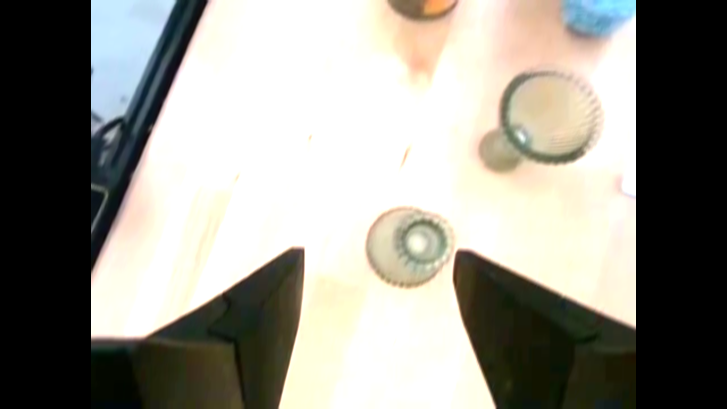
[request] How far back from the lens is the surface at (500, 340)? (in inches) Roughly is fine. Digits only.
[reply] 3
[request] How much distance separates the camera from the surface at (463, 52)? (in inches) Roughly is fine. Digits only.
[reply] 14
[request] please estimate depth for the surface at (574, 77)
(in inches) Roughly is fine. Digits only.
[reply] 10
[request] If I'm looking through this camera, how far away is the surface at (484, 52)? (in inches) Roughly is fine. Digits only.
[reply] 14
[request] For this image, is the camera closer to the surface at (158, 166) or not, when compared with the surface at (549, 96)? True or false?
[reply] False.
